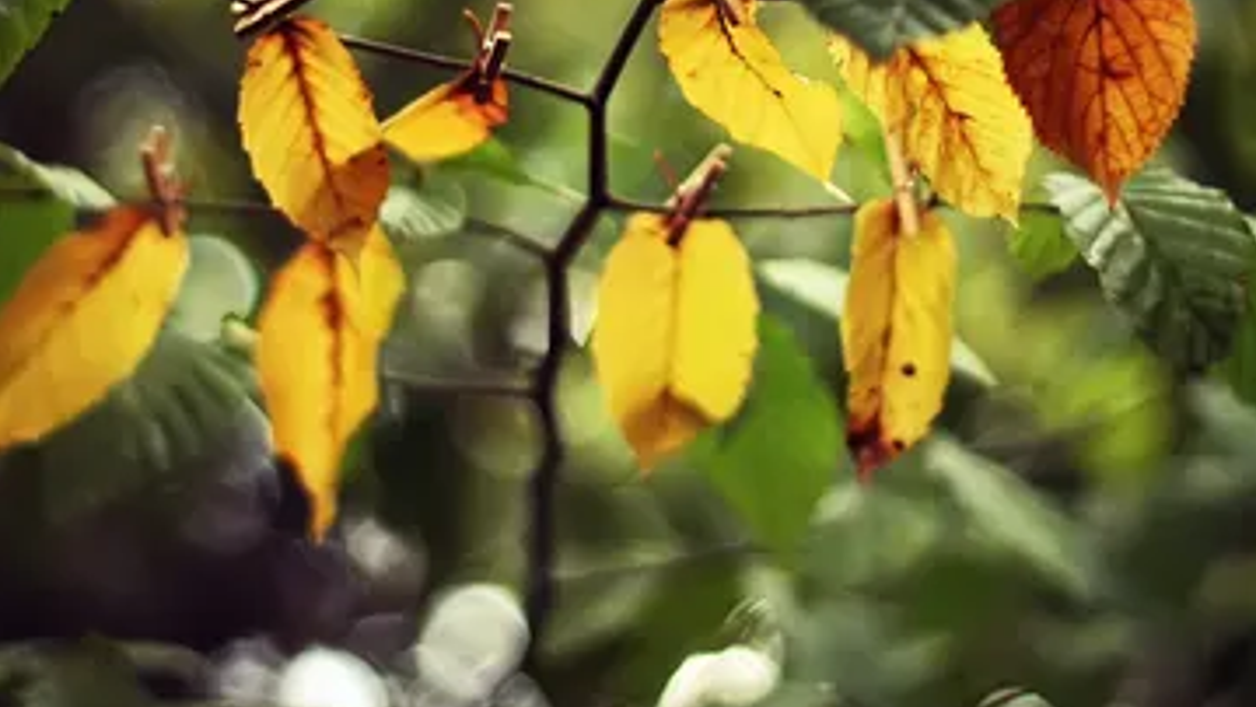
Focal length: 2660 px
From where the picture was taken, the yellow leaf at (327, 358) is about 63.1 centimetres away.
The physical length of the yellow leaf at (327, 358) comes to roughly 7.3 centimetres.
